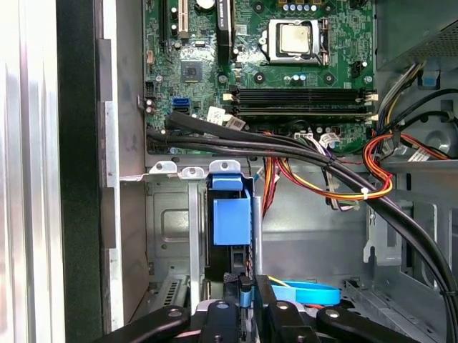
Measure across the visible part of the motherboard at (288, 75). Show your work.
Physical size ≈ 24.7 cm
Edge pixels: (144, 75), (373, 75)
Apparent size = 373 - 144 = 229 px
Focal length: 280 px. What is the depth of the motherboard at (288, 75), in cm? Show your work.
Depth = focal length * physical size / apparent size = 280 * 24.7 / 229 = 30.2 cm
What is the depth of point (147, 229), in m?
0.310
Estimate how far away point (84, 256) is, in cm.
14.1
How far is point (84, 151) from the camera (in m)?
0.140
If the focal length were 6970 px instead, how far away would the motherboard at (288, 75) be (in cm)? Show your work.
Depth = focal length * physical size / apparent size = 6970 * 24.7 / 229 = 751.8 cm
